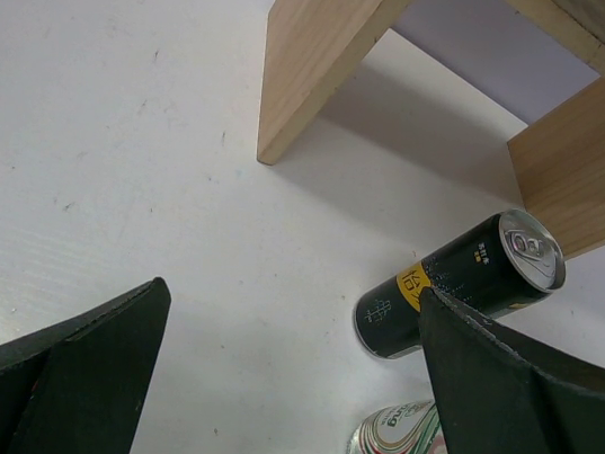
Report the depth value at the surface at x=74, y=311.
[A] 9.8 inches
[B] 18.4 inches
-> A
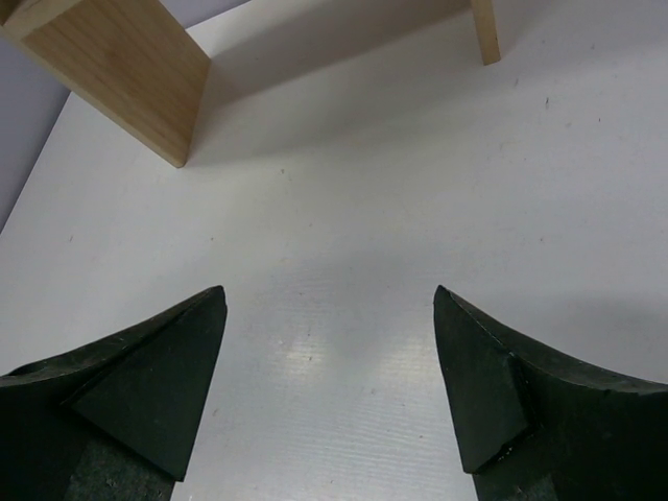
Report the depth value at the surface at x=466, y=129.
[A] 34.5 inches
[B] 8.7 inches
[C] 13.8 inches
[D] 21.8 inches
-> C
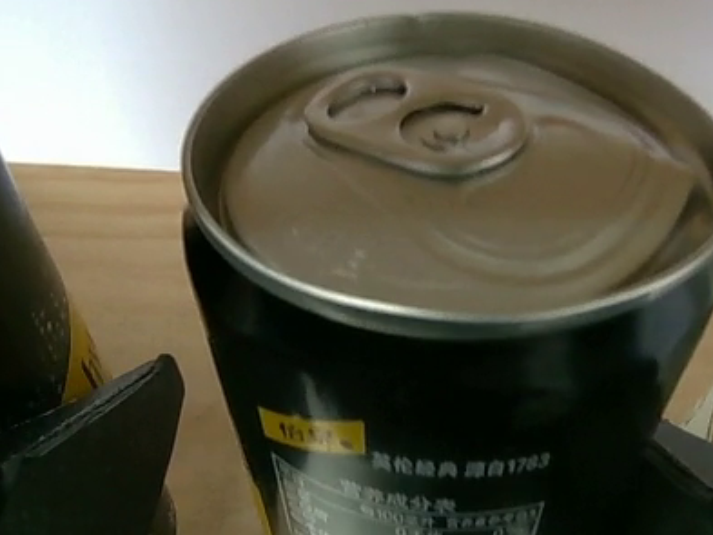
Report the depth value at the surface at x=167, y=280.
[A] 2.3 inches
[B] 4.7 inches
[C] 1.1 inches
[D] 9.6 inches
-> D
